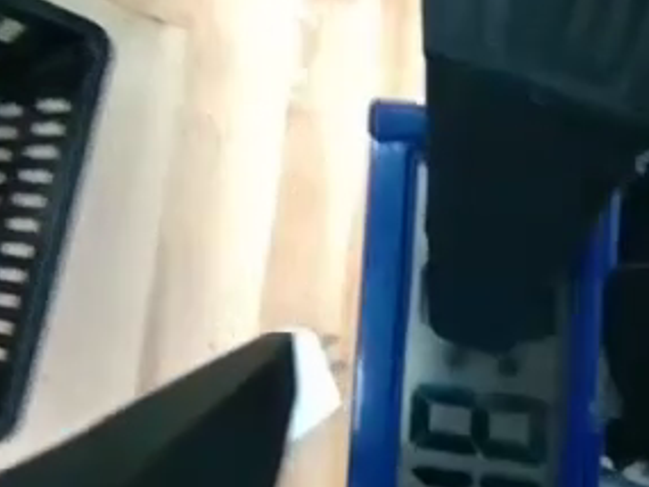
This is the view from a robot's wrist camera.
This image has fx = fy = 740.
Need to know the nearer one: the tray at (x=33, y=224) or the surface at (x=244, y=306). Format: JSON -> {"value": "tray at (x=33, y=224)"}
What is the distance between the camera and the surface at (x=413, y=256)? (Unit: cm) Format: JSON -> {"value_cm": 9.4}
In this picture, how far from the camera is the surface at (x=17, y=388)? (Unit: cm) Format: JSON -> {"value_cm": 19.9}
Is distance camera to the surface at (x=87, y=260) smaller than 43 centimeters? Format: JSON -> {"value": true}
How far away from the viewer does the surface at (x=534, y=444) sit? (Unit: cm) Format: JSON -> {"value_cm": 9.3}
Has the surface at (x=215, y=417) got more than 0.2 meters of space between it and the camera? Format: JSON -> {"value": false}
